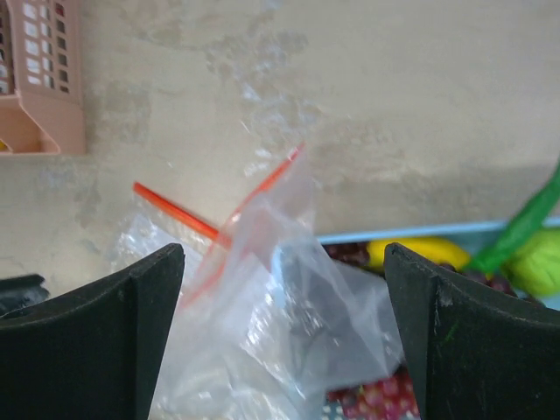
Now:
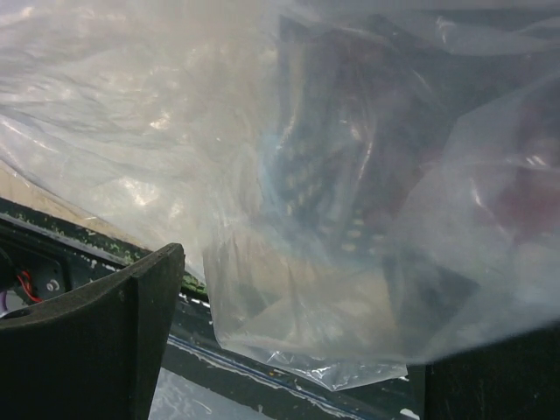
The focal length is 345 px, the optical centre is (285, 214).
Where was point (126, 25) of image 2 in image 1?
[192, 303]
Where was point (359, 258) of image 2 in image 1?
out of view
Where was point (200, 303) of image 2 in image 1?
out of view
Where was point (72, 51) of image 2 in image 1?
hidden
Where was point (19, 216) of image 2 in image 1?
out of view
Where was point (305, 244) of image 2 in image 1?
out of view
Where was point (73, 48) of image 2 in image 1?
hidden
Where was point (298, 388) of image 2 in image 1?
out of view
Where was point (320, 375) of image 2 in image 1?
out of view
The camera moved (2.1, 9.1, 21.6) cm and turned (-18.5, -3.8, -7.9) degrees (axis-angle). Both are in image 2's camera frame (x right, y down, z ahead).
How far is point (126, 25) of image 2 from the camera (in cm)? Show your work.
Same point in image 1: (192, 303)
Lens distortion: small
Corrected for the turn = (192, 303) rotated by (18.5, 3.8, 7.9) degrees = (215, 178)
Disparity in y = 178 - 25 = 153 px
Pixels from centre = 178 - 214 = -36 px
Depth = (focal length · move down - pixels from centre · move ahead) / disparity = (345 · 9.1 - (-36) · 21.6) / 153 = (3139.5 - (-777.6)) / 153 = 3917.1 / 153 = 25.6 cm
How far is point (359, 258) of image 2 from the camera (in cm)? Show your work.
Same point in image 1: out of view, so can't triangulate
Depth by eye ≈ 23.1 cm
